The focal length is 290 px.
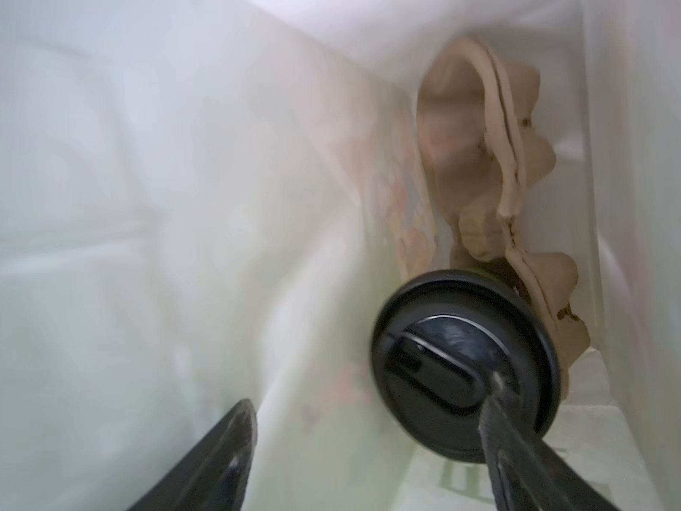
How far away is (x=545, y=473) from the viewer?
57 millimetres

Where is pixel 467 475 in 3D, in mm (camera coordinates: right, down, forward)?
(35, 57, 77)

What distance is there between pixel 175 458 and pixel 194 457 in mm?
34

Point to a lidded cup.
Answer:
(465, 367)

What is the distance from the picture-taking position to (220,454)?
0.243 feet

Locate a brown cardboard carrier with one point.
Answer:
[500,154]

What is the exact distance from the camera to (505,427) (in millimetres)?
75

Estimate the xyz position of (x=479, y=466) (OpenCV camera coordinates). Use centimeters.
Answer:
(3.6, 5.1, 7.1)

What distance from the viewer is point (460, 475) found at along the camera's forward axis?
82mm

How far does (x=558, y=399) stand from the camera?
11.6 cm

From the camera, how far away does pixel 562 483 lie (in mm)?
54

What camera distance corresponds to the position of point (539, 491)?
0.193 ft

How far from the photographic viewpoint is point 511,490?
6.9cm
